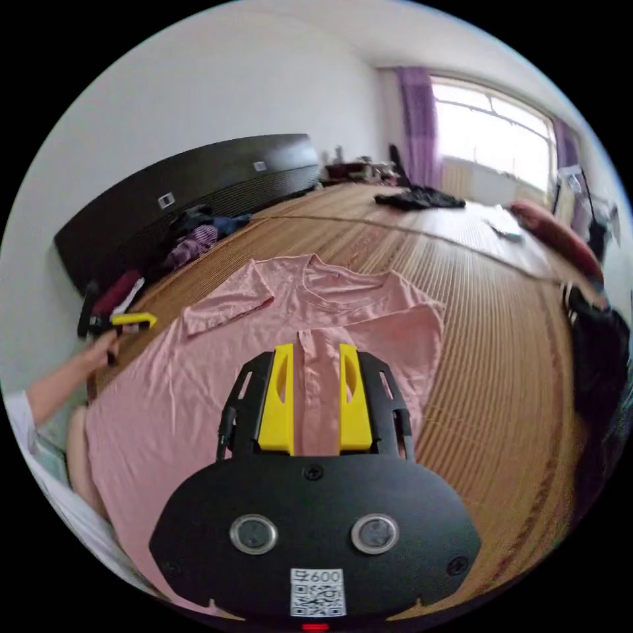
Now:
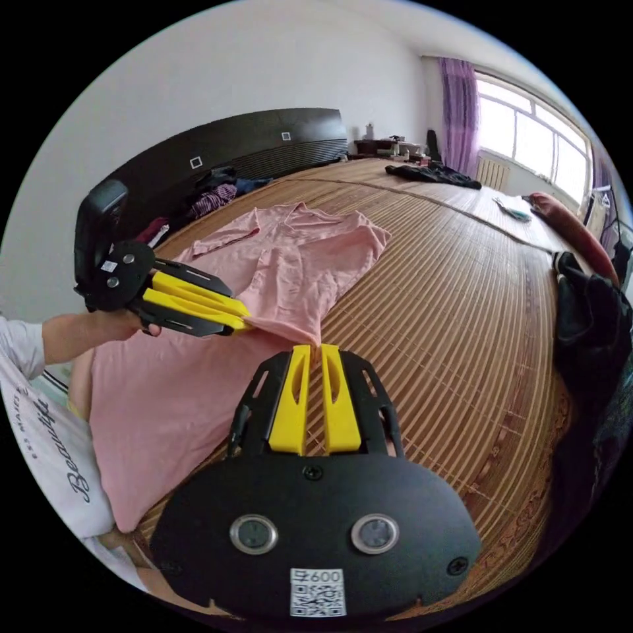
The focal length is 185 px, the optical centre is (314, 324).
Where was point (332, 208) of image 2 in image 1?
[353, 261]
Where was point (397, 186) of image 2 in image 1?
[402, 222]
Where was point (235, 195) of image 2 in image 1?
[216, 238]
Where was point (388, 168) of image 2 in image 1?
[377, 197]
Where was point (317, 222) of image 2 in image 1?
[348, 287]
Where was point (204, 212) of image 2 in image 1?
[183, 262]
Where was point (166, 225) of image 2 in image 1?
[140, 280]
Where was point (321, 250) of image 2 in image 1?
[377, 334]
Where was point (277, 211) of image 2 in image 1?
[285, 266]
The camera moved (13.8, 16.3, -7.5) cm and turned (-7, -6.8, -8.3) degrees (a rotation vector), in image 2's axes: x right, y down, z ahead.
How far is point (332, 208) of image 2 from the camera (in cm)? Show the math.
Match in image 1: (353, 261)
Lens distortion: too large to triangulate
Depth ≈ 53.9 cm
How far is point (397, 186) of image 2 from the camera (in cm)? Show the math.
Match in image 1: (402, 222)
Lens distortion: too large to triangulate
Depth ≈ 63.7 cm
